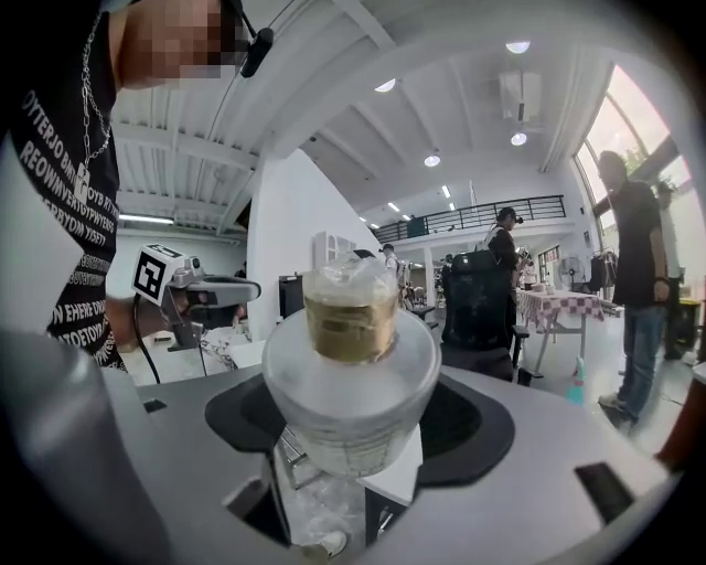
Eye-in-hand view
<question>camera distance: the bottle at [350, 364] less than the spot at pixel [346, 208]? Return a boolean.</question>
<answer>True</answer>
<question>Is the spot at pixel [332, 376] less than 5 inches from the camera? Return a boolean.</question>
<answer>True</answer>
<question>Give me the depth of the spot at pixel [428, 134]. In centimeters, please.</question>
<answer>Approx. 403 centimeters.</answer>
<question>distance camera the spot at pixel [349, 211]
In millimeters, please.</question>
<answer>Approx. 3915 millimeters.</answer>
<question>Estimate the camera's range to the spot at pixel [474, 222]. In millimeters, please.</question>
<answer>Approx. 4889 millimeters.</answer>
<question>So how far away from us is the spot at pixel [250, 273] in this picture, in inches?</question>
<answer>Approx. 56 inches.</answer>
